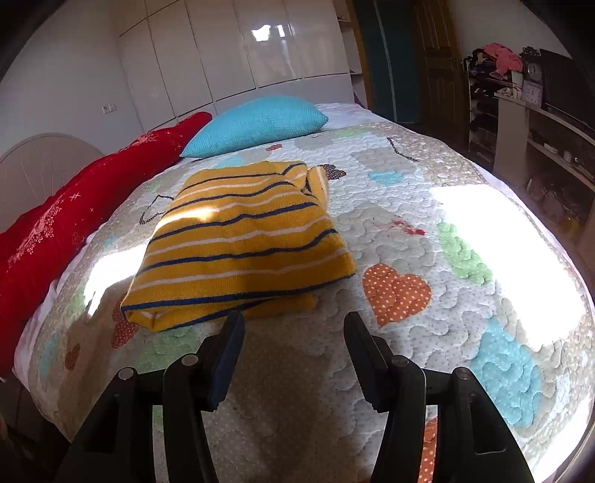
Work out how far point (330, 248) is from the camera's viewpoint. about 6.8 inches
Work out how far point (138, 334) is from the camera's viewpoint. about 7.5 inches
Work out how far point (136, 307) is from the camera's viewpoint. about 6.8 inches
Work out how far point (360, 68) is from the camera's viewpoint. about 72.7 inches
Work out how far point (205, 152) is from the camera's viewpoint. about 23.1 inches
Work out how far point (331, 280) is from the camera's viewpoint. about 6.5 inches
